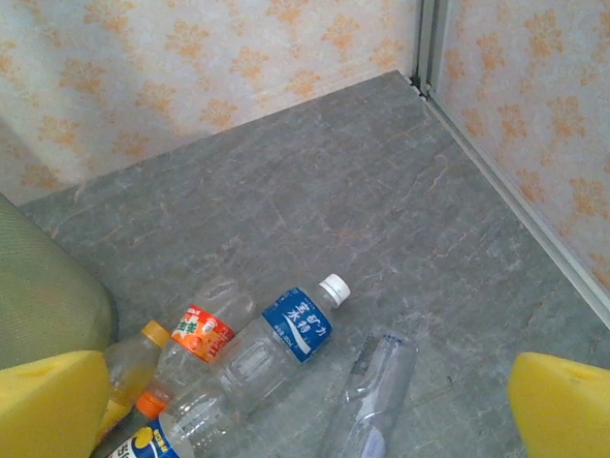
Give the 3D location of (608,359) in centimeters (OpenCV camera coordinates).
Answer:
(29.7, 12.7, 39.2)

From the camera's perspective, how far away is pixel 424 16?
0.582 meters

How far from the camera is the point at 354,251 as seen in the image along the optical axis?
499mm

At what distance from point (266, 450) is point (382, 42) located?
57.8 cm

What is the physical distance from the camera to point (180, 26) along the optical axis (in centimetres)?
50.7

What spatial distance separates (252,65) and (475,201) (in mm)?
364

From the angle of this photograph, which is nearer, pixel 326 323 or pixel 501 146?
pixel 326 323

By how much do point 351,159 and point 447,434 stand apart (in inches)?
14.15

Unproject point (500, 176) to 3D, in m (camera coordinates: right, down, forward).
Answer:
(0.278, -0.075, 0.568)

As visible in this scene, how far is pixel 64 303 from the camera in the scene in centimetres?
40.1

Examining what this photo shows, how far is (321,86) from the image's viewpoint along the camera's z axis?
0.649 metres

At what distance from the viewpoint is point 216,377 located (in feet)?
1.274

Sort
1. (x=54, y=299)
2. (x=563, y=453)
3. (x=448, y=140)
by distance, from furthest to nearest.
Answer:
1. (x=448, y=140)
2. (x=54, y=299)
3. (x=563, y=453)

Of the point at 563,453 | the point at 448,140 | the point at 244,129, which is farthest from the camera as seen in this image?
the point at 244,129

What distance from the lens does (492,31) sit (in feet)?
1.625

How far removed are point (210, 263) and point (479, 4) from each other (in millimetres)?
477

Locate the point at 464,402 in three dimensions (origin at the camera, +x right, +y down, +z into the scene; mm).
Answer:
(156, 168, 392)

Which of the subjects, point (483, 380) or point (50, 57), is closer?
point (483, 380)

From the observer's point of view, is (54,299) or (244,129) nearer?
(54,299)

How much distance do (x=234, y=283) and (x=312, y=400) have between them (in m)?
0.145

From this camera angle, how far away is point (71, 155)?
60.0cm

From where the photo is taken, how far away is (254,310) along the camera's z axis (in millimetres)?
451

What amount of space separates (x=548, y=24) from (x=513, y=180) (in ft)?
0.729
